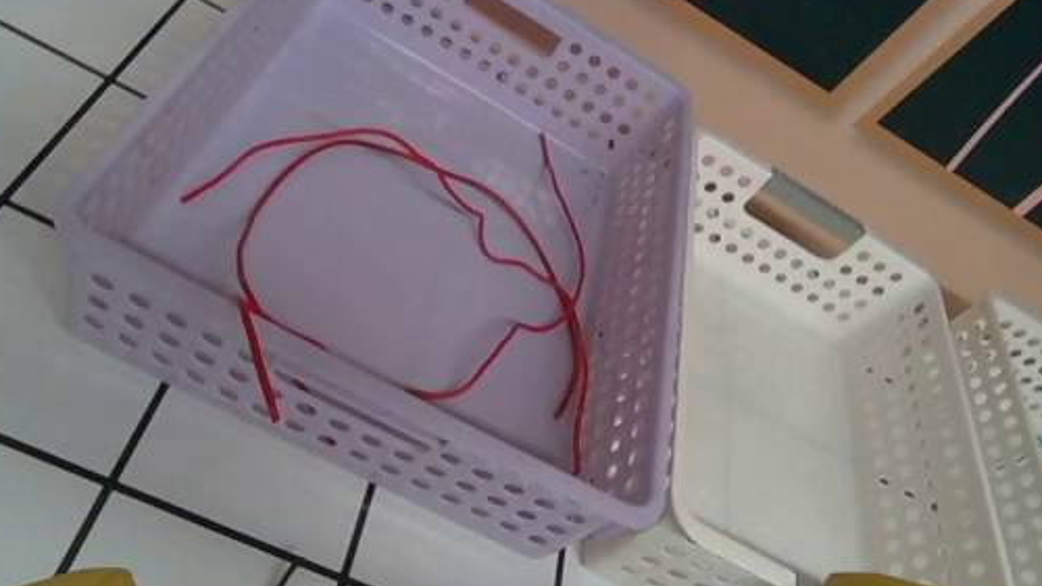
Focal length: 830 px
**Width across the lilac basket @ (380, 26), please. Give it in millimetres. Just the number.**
252

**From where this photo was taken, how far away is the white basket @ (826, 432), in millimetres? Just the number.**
540

